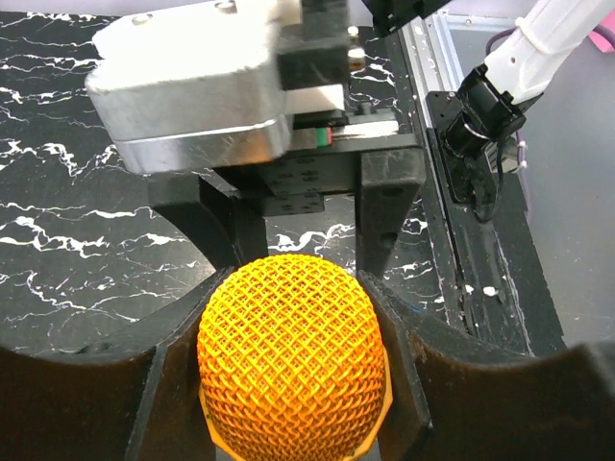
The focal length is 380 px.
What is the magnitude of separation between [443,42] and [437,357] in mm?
738

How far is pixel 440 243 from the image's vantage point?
51.9 centimetres

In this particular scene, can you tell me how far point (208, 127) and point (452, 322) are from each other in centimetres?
47.3

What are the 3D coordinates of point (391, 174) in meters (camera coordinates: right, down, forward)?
(0.031, -0.020, 0.127)

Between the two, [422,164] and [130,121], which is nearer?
[130,121]

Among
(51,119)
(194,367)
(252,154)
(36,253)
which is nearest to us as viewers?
(194,367)

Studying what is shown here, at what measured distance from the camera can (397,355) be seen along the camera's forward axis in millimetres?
69

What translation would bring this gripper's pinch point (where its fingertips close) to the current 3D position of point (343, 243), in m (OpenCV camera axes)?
(0.059, -0.005, 0.348)

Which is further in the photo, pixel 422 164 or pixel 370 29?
pixel 370 29

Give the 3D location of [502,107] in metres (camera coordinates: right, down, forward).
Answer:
(0.242, -0.152, 0.448)

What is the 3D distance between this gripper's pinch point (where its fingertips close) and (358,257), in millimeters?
38

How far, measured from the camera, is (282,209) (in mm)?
208

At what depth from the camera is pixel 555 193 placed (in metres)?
0.57

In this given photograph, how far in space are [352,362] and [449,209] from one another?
1.625 ft

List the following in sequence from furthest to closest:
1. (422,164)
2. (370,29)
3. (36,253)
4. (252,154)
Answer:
(370,29) > (36,253) > (422,164) > (252,154)

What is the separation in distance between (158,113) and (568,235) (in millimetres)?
630

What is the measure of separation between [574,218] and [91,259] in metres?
0.67

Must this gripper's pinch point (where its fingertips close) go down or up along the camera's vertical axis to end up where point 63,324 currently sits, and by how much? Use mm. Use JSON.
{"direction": "down", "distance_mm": 84}

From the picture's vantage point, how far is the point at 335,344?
0.09 m

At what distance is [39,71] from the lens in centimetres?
53.9

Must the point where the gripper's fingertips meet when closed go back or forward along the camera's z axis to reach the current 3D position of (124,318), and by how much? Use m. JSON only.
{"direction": "forward", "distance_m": 0.279}

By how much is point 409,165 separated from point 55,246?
0.47m

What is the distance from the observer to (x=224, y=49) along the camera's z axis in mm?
78

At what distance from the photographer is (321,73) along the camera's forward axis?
8.5 centimetres

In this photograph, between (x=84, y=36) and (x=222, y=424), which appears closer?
(x=222, y=424)

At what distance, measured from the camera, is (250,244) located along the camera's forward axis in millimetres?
189

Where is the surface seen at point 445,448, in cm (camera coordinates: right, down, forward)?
(2.0, 3.0, 5.2)
